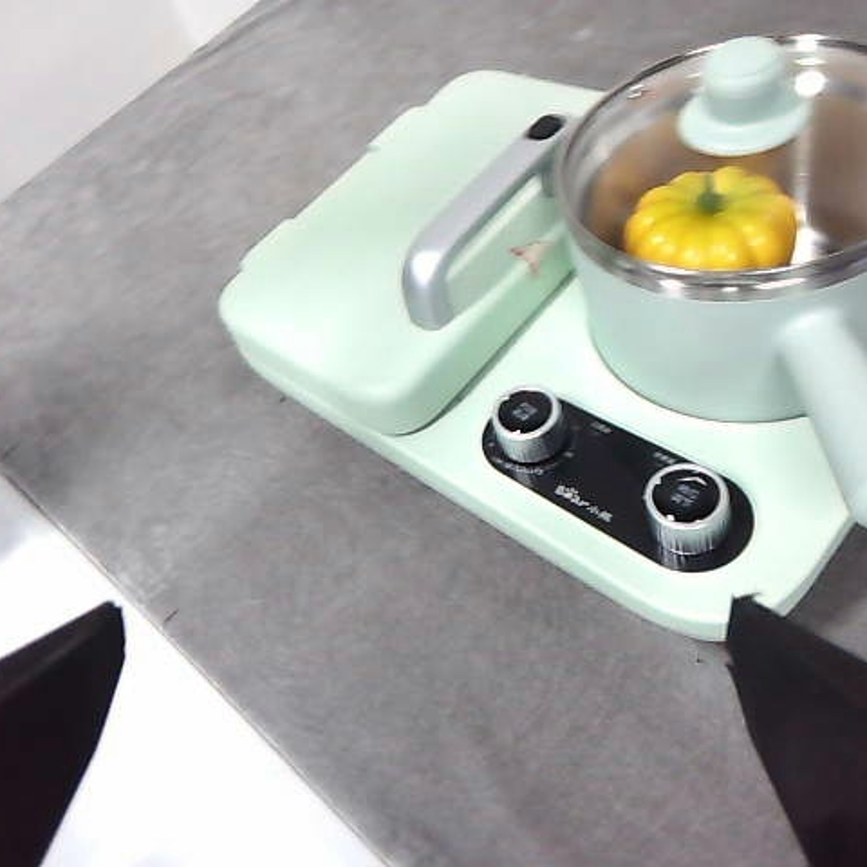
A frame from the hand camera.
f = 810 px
[request] Find the distance between the yellow pumpkin at (725, 217) and the camera.
[reply] Around 380 mm.
[request] Compared with the jaws, is the yellow pumpkin at (725, 217) on the left or the right?
[reply] Right.
[request] In the approach direction, what's the distance between the fingertips and the lid at (826, 116)?
[reply] Around 281 mm.
[request] Looking at this wrist-camera photo, should the end effector go up or down to be pointed right at the lid at (826, 116)?
[reply] Up.
[request] How much lateral travel brings the tool tip in line with the lid at (826, 116)?
[reply] 176 mm to the right.
